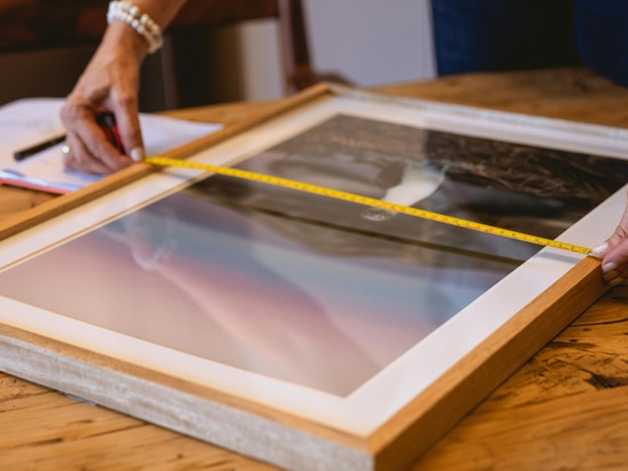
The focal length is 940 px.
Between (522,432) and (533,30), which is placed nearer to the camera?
(522,432)

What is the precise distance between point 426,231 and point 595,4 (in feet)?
2.45

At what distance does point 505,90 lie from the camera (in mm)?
1640

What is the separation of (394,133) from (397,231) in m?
0.35

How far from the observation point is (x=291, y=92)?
2.01 m

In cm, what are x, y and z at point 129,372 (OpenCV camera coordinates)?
(-15, 11, 74)

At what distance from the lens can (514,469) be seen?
69 centimetres

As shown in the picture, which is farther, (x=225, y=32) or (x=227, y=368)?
(x=225, y=32)

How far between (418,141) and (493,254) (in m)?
0.38

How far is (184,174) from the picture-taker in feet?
3.93

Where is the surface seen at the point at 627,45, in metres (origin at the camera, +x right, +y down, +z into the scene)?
(0.52, -0.31, 1.57)

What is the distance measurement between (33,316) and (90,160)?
46cm

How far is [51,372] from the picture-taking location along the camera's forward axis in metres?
0.79

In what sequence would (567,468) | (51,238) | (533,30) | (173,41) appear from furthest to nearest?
(173,41) → (533,30) → (51,238) → (567,468)

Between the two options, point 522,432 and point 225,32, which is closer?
point 522,432

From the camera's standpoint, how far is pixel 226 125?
1.46 meters

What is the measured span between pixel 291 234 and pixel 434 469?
0.39 m

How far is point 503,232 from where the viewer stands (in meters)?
1.01

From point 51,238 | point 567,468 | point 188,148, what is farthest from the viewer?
point 188,148

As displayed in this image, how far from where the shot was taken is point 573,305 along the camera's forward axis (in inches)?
35.2

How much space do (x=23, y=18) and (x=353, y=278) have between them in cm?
115

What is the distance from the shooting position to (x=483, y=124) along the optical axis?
4.49ft

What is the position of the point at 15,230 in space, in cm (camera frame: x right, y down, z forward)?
(-32, -1, 102)
